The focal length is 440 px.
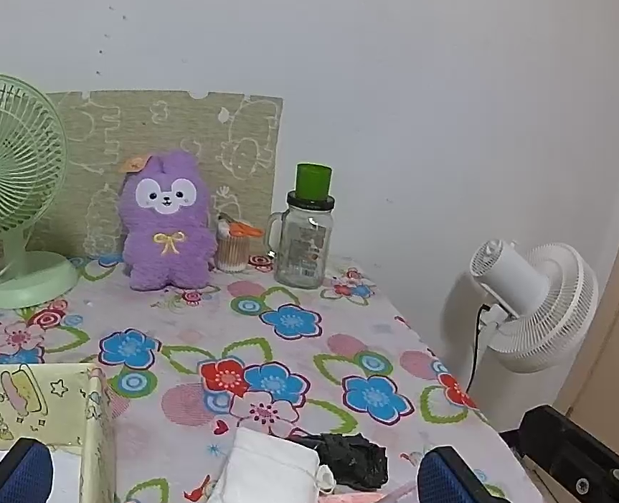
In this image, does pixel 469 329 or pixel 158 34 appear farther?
pixel 469 329

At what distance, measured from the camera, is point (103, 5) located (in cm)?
56.5

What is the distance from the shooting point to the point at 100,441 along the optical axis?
0.24 m

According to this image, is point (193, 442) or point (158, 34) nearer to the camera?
point (193, 442)

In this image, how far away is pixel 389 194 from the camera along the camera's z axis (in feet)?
2.79

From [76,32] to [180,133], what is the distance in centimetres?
24.8

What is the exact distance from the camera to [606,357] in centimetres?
111.0

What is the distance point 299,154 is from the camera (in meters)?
0.77

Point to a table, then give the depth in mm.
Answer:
(300, 330), 576 mm

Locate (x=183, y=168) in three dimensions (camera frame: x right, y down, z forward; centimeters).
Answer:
(-19.4, -13.5, 67.1)

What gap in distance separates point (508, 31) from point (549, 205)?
43.2 centimetres

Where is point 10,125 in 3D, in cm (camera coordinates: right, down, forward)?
(-32.9, -15.9, 40.5)

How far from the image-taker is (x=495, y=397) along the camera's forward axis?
1.24 metres

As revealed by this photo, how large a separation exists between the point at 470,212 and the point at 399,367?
519mm

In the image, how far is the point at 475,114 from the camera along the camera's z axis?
0.84 metres

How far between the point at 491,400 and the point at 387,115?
36.91 inches

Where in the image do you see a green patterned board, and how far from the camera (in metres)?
[228,138], 0.717 metres

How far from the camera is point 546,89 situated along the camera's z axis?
869 mm

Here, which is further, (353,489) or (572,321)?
(572,321)
